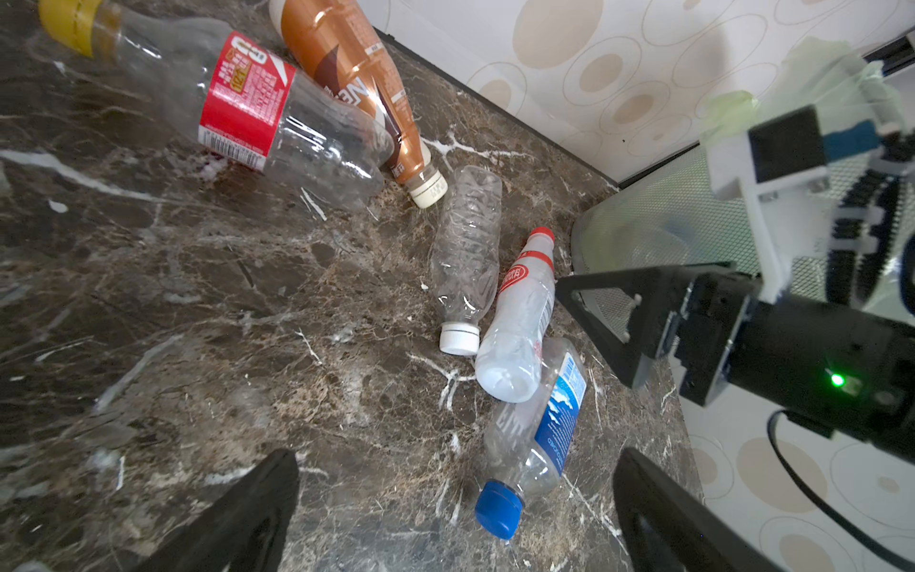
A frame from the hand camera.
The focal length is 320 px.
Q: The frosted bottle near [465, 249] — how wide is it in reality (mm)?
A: Around 60 millimeters across.
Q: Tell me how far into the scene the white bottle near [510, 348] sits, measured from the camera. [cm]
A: 24.4 centimeters.
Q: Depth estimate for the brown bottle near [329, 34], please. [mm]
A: It's about 212 millimeters away.
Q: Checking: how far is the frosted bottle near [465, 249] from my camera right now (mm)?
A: 263 millimeters, roughly.
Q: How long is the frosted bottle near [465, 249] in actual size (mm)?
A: Somewhere around 154 millimeters.
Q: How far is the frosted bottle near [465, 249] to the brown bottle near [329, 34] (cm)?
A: The distance is about 16.6 centimeters.
